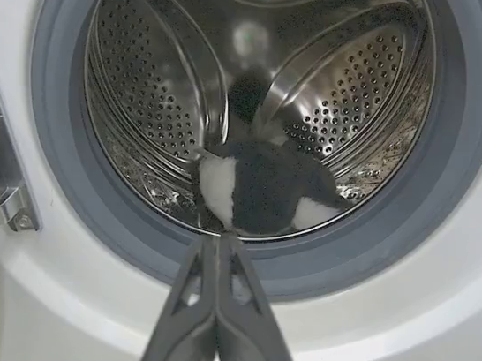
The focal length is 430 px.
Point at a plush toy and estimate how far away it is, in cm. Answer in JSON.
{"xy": [263, 190], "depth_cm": 44.4}
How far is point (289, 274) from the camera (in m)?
0.399
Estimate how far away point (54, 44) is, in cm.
29.3
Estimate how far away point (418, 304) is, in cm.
40.1
